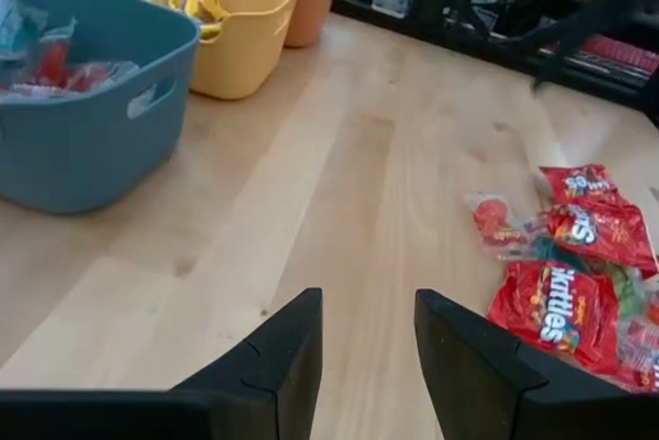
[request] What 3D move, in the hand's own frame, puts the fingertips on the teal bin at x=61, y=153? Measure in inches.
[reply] left by 5.6 inches; up by 1.0 inches; forward by 3.9 inches
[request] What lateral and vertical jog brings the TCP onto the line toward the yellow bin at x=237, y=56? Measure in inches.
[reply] left by 3.6 inches; up by 3.0 inches
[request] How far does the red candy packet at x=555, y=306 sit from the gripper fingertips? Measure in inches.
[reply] 6.9 inches
